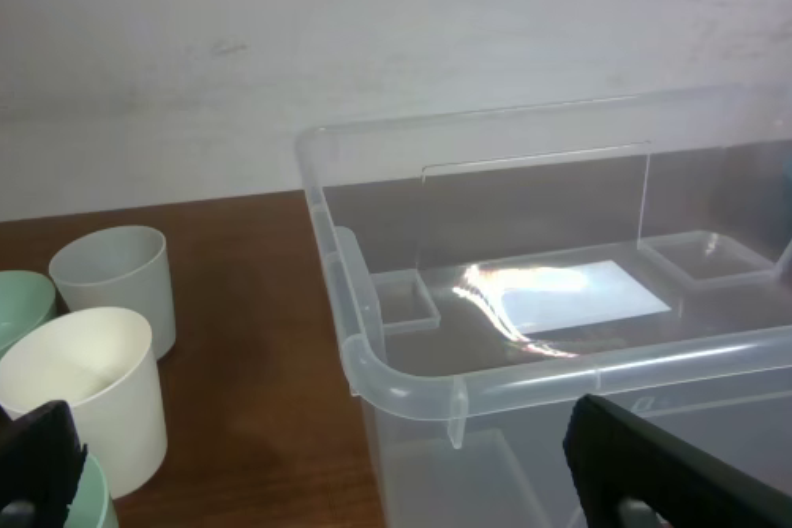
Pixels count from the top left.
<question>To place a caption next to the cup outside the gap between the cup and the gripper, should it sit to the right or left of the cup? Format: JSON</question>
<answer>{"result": "left"}</answer>
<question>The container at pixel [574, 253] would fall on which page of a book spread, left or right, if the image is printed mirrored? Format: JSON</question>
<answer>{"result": "left"}</answer>
